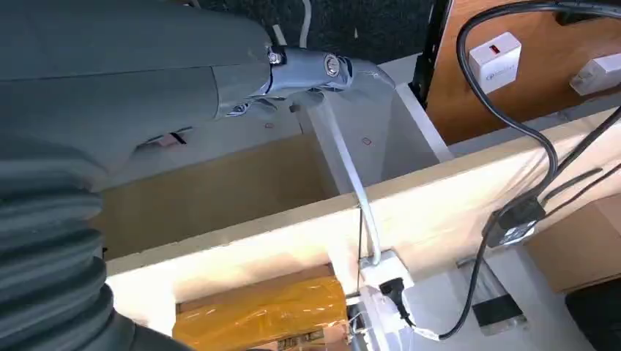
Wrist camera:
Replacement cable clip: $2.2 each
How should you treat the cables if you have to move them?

Gently, without yanking them

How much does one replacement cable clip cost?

One replacement cable clip costs $2.2.

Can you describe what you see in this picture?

A grey ribbed robot part reaches over a pale wooden board, with white and black cables, plugs and a shiny orange-wrapped package around it.

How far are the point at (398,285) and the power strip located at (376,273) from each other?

2.3 inches

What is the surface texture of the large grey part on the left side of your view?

Its lower section has thick ridges, like a bellows.

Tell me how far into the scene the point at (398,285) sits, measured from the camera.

22.0 inches

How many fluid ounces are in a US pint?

16 fluid ounces

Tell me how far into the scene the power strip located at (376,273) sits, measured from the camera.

21.0 inches

